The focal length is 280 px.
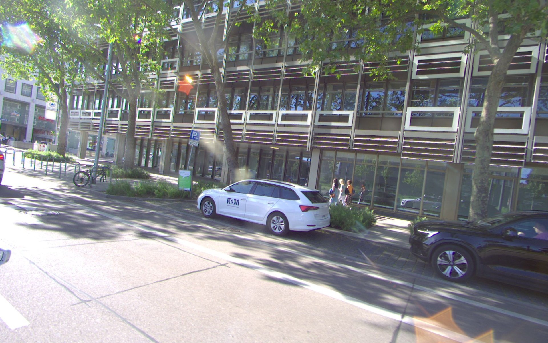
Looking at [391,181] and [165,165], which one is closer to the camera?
[165,165]

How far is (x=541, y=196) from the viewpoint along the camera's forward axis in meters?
18.4

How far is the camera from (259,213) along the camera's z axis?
823 cm

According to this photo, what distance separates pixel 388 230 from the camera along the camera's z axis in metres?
10.5

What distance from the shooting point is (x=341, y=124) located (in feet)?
52.2

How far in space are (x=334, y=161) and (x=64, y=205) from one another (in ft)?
43.9

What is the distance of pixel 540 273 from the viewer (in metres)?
5.06

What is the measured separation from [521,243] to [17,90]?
80.8 meters

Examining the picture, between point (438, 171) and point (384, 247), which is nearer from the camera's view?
point (384, 247)

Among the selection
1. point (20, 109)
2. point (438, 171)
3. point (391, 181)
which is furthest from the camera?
point (20, 109)

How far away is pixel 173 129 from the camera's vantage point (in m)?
23.0

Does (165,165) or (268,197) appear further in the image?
(165,165)

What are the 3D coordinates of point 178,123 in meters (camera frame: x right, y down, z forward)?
(-8.27, -4.60, 24.18)

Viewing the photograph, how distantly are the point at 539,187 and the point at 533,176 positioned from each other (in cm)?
633

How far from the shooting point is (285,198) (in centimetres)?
794

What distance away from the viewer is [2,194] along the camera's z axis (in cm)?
823

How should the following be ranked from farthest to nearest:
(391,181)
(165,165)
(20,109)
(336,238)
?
(20,109) → (391,181) → (165,165) → (336,238)

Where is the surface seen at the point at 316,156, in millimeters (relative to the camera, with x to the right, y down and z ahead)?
(2560, -1377, 17713)

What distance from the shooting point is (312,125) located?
16.7 metres

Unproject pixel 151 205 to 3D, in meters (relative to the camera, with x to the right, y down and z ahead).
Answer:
(-4.57, 0.93, 10.42)

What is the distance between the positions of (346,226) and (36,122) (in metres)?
79.7

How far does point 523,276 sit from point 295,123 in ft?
44.7

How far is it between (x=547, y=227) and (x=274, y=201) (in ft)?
19.3
